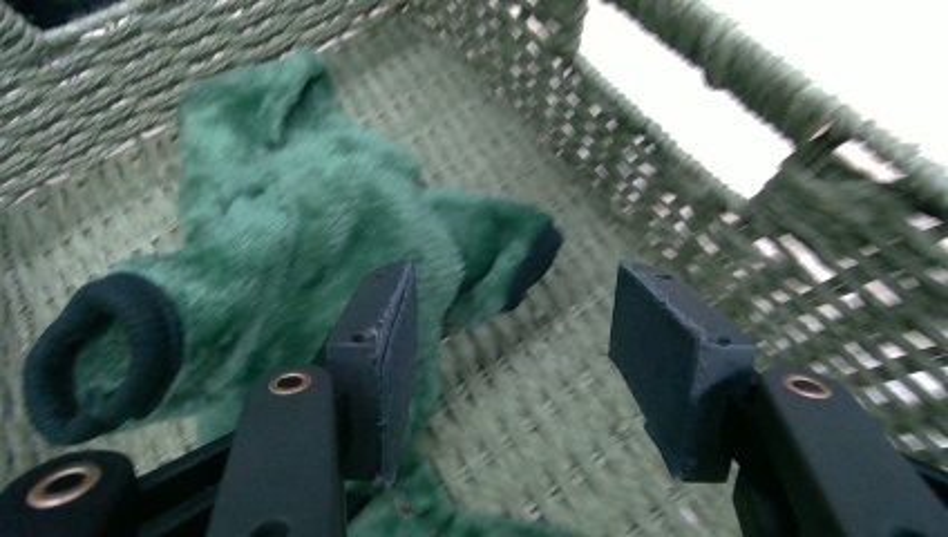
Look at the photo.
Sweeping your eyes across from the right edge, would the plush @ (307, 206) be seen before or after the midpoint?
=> after
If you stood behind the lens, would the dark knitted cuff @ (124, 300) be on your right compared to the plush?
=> no
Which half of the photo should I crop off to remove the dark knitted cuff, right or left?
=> left
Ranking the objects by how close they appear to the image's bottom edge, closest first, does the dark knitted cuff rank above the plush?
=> yes
